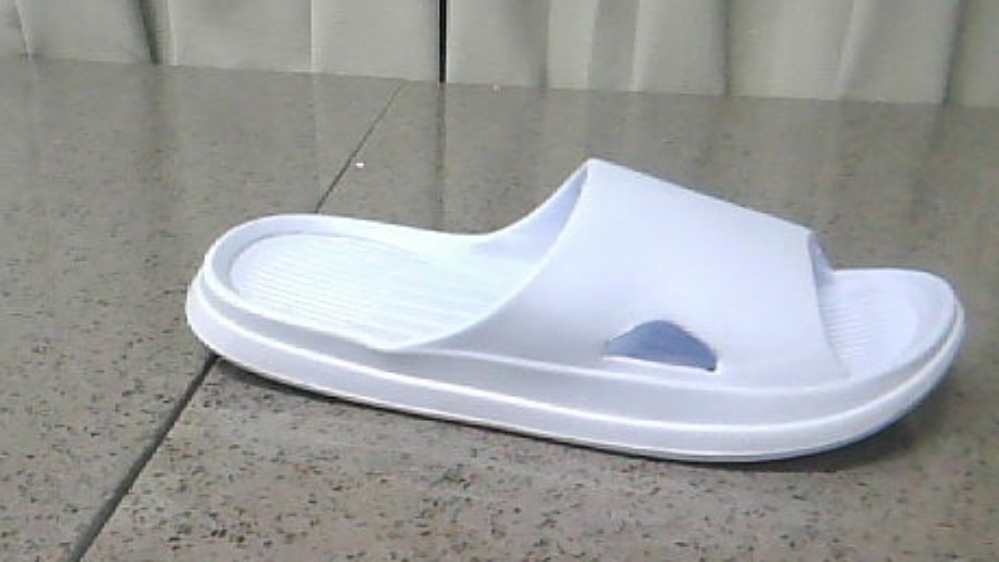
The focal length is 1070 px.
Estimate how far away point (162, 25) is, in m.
0.742
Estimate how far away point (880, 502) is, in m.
0.288
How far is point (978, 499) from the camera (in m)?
0.290
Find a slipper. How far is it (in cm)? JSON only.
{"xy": [649, 314], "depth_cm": 30.0}
